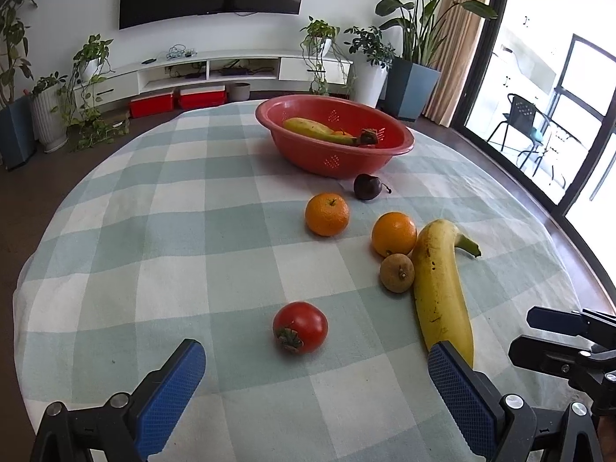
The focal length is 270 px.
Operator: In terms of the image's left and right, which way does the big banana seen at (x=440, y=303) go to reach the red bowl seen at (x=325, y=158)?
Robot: Left.
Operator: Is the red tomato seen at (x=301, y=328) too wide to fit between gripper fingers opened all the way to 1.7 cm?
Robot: Yes.
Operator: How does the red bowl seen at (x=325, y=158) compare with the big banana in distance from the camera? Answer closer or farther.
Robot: Farther.
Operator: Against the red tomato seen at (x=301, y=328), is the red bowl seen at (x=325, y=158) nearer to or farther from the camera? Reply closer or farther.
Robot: Farther.
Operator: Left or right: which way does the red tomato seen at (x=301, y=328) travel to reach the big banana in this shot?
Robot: Right.
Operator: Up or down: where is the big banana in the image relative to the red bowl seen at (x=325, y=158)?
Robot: Down.
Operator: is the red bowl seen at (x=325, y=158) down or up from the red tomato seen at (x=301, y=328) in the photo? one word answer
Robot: Up.
